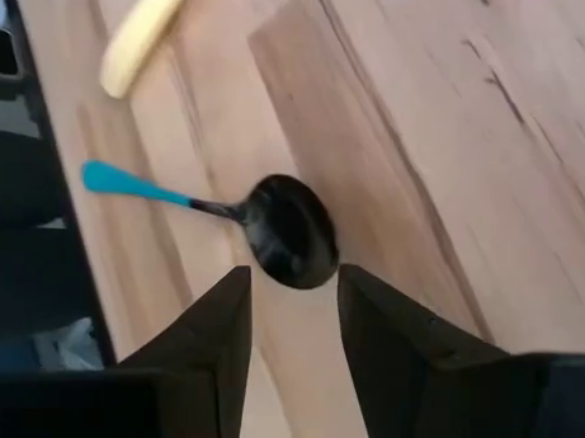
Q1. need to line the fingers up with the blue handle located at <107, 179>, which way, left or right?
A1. Confirmed: left.

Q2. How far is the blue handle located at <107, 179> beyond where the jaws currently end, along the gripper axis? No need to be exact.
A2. Around 0.15 m to go.

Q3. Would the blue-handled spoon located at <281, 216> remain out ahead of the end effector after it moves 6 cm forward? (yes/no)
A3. no

